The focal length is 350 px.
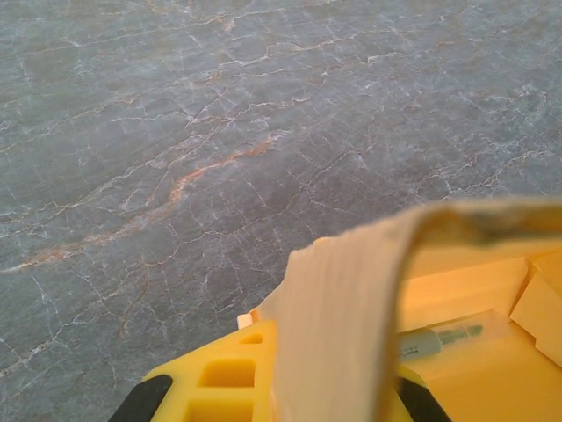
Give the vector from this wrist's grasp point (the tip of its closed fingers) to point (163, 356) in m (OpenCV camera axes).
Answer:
(-0.055, 0.035, 0.071)

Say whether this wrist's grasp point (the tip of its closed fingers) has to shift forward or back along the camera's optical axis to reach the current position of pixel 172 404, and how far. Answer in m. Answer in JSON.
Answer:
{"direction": "back", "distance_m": 0.038}

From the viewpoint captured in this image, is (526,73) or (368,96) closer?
(368,96)

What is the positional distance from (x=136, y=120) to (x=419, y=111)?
0.725 ft

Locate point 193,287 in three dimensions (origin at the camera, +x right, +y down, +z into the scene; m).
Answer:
(-0.044, 0.040, 0.185)

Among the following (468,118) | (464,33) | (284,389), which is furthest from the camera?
(464,33)

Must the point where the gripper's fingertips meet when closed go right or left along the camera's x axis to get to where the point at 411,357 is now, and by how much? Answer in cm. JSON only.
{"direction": "right", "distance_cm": 5.9}

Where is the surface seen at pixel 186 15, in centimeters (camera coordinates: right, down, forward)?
(-8.9, -19.3, 33.7)

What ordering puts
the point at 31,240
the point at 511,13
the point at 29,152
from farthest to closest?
the point at 511,13
the point at 29,152
the point at 31,240

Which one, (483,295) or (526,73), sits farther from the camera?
(526,73)

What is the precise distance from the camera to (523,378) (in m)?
0.15

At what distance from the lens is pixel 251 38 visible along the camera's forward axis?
0.32 m

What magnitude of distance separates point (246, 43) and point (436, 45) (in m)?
0.19

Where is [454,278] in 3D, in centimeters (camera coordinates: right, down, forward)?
(7.8, 2.9, 15.1)

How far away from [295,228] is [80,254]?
12.3cm

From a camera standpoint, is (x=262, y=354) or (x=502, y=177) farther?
(x=502, y=177)

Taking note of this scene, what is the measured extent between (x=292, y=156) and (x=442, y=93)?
155 millimetres

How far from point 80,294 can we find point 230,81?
0.20m

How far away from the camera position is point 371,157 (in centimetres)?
24.7

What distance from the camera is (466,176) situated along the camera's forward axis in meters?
0.24

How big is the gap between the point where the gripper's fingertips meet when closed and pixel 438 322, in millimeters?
100

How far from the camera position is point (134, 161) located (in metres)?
0.23

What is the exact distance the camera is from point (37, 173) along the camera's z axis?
0.718 ft

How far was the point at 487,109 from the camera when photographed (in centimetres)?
28.8

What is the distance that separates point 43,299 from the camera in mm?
175

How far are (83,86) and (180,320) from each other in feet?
0.68

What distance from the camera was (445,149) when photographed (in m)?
0.26
